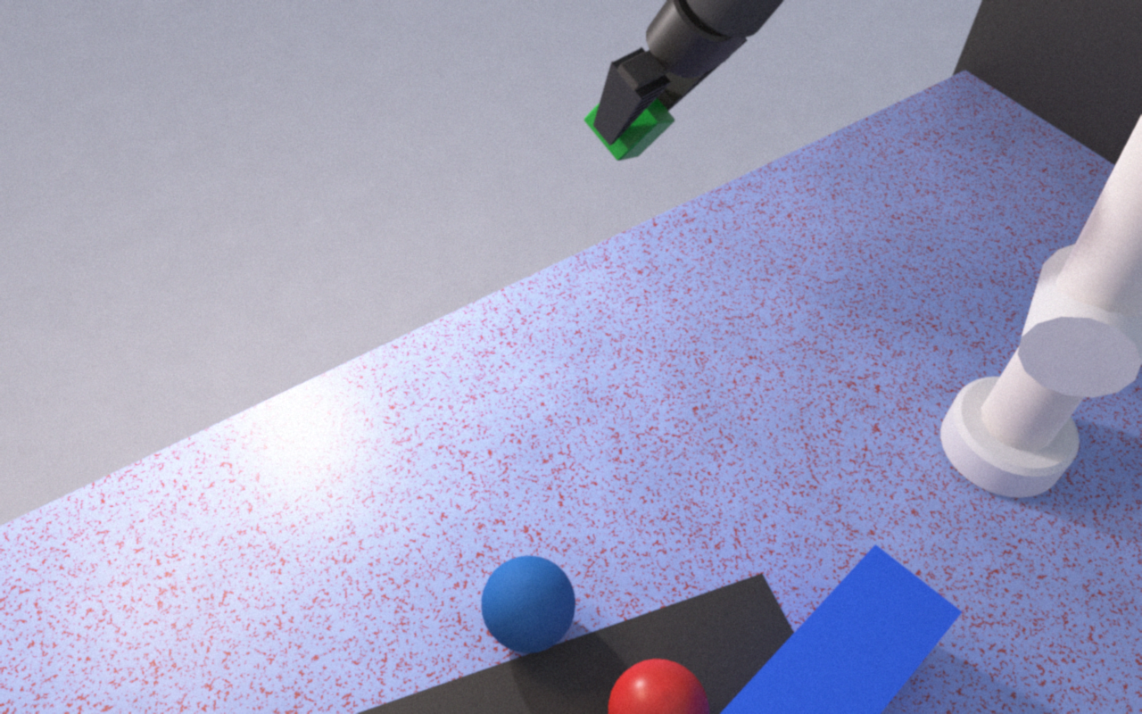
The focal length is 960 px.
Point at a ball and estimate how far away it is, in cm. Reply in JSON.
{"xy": [528, 604], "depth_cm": 54.7}
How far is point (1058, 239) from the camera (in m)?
0.834
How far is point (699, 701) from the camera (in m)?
0.520
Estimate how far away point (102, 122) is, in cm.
185.4
